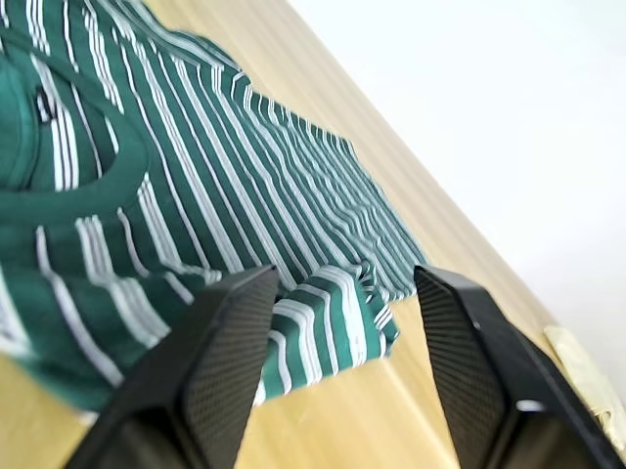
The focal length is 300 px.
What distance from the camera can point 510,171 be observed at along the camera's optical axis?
2.084 ft

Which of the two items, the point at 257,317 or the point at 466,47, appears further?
the point at 466,47

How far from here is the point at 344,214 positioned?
0.333 m

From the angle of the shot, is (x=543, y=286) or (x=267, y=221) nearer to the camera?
(x=267, y=221)

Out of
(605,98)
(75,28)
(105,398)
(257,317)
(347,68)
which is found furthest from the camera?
(347,68)

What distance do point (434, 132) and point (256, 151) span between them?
544mm

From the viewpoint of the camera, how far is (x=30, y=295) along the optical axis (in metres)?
0.121

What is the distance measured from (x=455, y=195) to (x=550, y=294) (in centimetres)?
29.3

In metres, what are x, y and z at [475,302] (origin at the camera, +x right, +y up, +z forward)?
(0.036, -0.012, 0.069)

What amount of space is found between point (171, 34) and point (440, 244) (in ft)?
1.505

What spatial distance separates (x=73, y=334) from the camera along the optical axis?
12.3cm

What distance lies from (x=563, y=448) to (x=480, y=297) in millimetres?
31

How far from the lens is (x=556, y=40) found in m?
0.540

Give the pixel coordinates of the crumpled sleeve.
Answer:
[337, 314]

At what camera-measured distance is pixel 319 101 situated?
1.653 feet

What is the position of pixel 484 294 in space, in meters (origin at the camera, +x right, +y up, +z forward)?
(0.039, -0.010, 0.071)

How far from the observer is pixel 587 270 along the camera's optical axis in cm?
60.3

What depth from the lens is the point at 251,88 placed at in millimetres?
354
